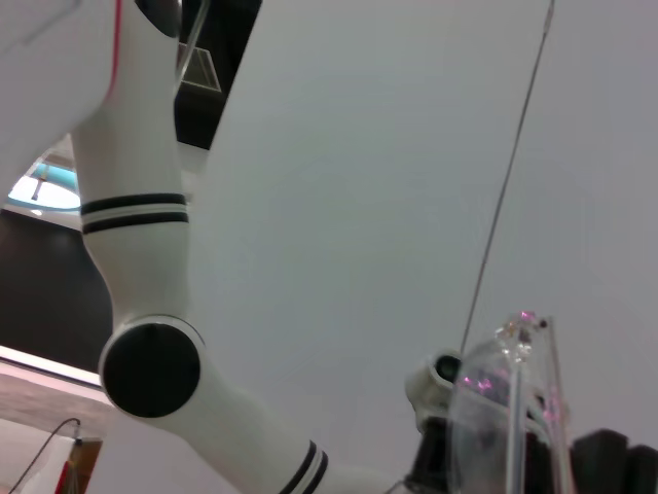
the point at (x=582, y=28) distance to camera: 849 millimetres
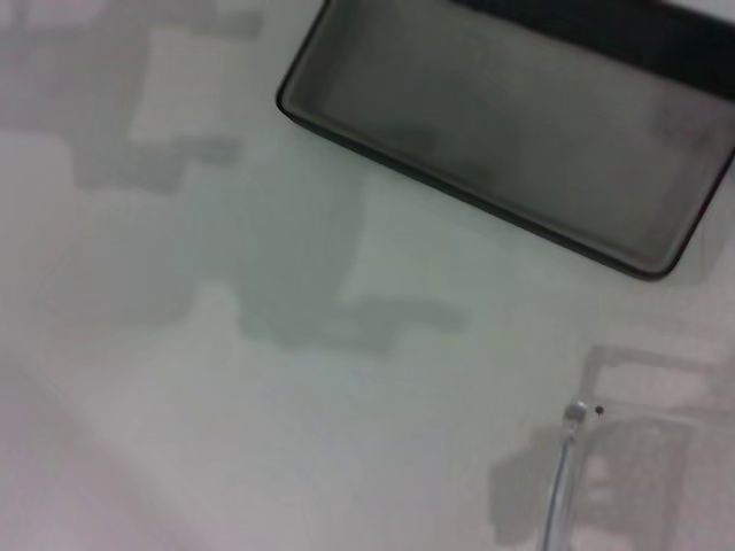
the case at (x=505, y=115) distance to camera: 254 millimetres
